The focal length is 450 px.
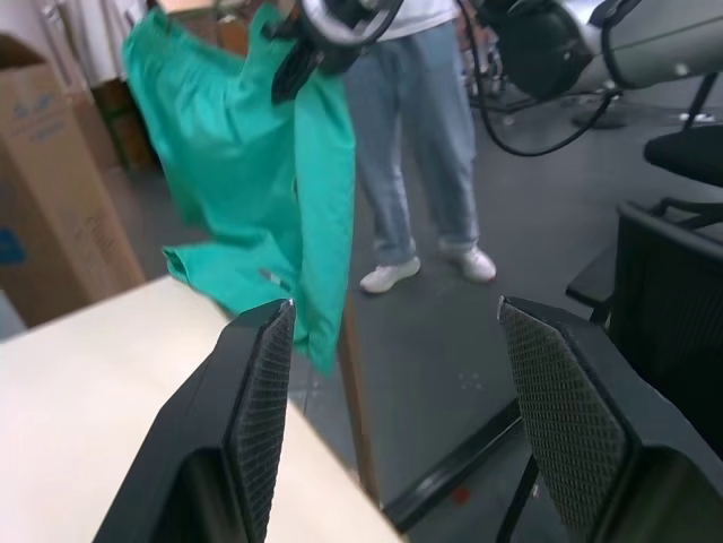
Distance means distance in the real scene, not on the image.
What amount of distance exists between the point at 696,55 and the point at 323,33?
25.2 cm

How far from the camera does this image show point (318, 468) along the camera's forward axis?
11.08 inches

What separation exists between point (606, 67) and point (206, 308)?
39.5 cm

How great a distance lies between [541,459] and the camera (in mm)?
85

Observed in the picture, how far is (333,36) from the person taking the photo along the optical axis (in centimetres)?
32.4

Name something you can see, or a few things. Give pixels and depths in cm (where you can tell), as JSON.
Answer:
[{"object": "teal-green shorts", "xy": [243, 170], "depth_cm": 44.6}, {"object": "person", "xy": [419, 135]}]

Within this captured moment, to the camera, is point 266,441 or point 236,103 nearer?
point 266,441

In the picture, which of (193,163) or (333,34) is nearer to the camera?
(333,34)

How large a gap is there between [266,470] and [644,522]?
58mm

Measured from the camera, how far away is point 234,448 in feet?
0.20

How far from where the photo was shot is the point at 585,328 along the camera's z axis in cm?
8.0

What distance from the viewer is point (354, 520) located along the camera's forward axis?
250mm

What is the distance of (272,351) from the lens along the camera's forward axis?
83 mm

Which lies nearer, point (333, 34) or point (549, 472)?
point (549, 472)

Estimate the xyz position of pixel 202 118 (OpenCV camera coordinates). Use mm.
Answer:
(-151, -148, 416)

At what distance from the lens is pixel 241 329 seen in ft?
0.27

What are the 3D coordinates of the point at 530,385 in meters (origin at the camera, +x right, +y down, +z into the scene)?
(0.034, 0.022, 0.090)

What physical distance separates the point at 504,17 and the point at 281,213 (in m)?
0.27
